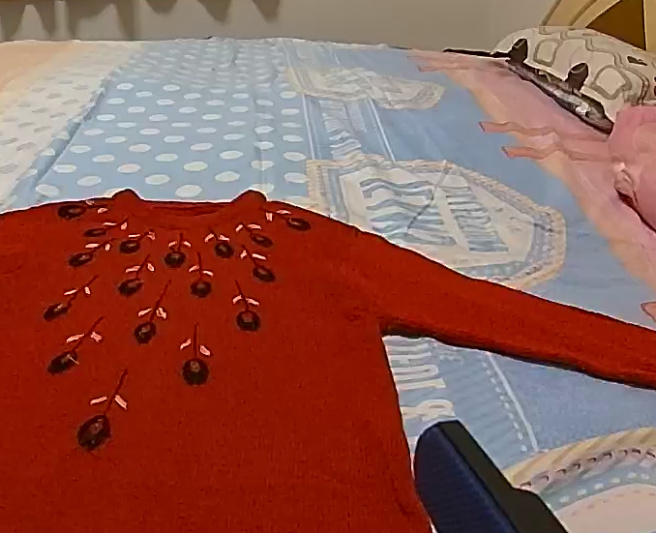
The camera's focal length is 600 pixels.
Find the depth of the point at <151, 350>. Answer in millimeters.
416mm
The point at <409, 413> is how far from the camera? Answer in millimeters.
381mm
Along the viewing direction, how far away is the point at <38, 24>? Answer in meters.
2.102m
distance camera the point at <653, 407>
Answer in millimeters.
398mm
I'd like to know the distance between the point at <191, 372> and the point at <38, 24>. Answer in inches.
89.6in
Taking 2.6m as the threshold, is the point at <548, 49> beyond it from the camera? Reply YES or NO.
NO
